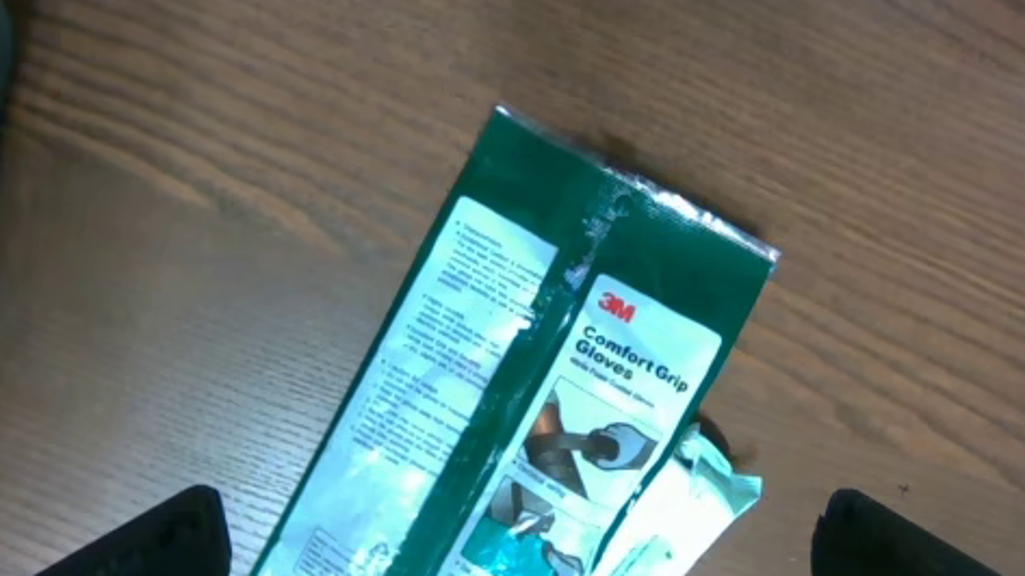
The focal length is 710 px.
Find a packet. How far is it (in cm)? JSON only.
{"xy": [581, 289], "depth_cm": 29.9}
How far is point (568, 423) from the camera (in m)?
0.294
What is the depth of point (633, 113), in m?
0.321
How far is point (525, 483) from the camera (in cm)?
29.4
